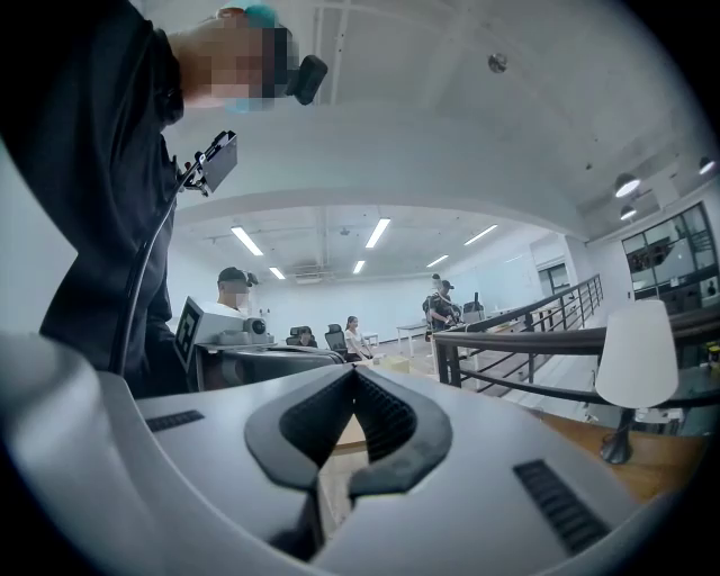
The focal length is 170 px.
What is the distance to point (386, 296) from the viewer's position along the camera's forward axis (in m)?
6.125

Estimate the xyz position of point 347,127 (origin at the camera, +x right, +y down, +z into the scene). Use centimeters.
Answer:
(-11.4, -157.4, 135.6)

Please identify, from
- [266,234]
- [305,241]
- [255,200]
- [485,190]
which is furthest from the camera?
[305,241]

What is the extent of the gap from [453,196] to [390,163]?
68.2 cm

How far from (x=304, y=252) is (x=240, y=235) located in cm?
265.4

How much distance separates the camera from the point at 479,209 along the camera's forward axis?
165.9cm

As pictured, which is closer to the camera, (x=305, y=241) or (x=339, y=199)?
(x=339, y=199)

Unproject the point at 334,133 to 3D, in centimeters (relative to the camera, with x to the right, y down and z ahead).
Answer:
(-23.0, -146.0, 132.4)

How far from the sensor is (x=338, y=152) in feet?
4.203

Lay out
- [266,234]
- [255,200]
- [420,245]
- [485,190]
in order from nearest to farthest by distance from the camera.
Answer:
[255,200], [485,190], [266,234], [420,245]

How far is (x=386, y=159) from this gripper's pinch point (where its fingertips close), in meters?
1.744

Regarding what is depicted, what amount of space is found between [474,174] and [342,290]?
5142 millimetres

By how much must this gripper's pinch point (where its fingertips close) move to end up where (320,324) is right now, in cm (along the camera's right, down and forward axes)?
(-133.6, 139.3, 567.3)

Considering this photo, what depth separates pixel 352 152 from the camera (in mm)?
1303

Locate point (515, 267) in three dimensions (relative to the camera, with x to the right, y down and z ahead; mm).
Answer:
(4396, -453, 3727)

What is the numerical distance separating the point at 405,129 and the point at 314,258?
194.58 inches

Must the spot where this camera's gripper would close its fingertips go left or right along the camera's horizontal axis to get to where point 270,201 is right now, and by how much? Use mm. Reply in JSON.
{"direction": "left", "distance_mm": 706}

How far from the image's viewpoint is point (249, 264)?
17.342 ft

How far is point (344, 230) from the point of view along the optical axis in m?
3.275

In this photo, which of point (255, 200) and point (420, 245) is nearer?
point (255, 200)

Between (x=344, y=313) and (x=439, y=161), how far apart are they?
521.4 cm

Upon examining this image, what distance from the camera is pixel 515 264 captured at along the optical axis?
373.1cm

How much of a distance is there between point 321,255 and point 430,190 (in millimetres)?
4798

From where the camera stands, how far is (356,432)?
1.838ft

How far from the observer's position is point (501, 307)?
4060 mm

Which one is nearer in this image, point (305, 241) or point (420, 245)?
point (305, 241)

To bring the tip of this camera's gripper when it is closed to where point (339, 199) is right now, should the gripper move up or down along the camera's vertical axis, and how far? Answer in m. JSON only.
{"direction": "up", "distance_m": 0.767}
